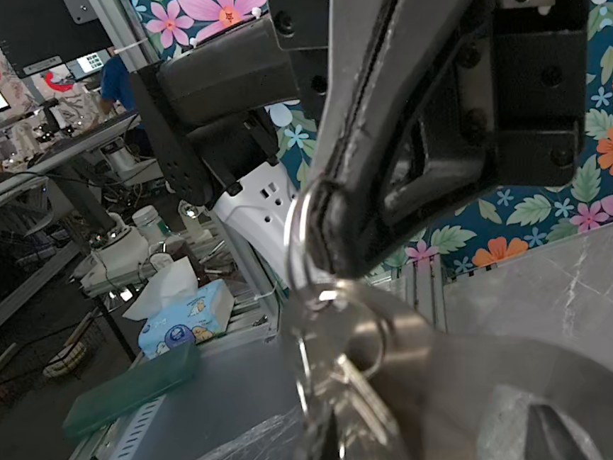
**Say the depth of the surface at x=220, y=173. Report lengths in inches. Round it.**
approx. 18 inches

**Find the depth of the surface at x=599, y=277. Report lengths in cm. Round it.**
approx. 59 centimetres

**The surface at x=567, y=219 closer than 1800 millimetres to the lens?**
yes

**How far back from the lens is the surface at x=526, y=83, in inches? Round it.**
approx. 5 inches

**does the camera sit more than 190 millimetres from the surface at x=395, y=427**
no

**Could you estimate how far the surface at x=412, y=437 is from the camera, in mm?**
approx. 88 millimetres

